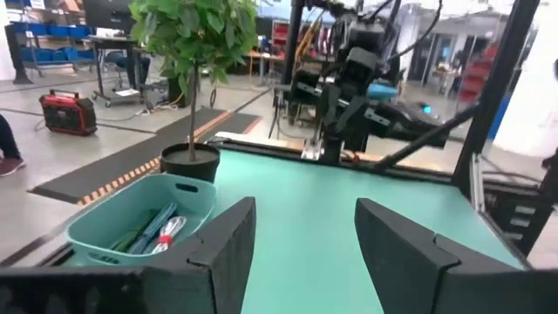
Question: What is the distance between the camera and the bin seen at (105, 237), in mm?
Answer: 435 mm

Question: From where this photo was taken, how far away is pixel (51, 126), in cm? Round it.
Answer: 299 cm

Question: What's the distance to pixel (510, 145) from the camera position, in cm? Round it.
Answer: 378 cm

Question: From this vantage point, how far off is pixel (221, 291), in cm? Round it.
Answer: 6 cm

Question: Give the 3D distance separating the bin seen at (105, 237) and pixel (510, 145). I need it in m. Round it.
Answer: 4.77 m

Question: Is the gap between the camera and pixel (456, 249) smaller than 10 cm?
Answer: yes

